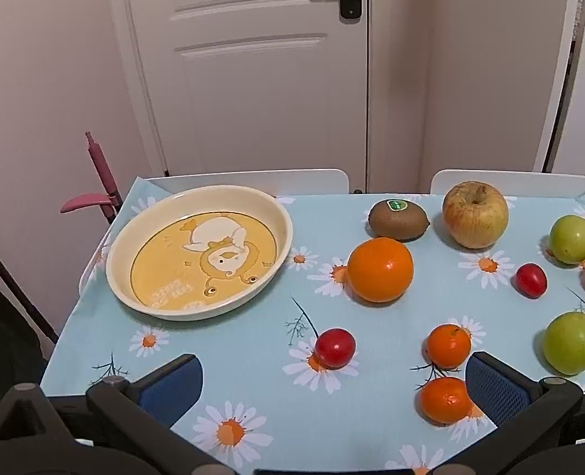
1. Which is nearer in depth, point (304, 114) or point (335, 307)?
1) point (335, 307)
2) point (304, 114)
1
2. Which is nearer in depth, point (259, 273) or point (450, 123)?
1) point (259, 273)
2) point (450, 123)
1
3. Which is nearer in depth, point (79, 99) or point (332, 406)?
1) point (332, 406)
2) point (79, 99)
1
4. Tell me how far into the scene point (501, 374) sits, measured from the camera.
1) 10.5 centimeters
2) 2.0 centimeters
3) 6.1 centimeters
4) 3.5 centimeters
1
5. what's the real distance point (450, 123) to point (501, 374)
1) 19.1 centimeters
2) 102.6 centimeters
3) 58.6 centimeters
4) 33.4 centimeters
2
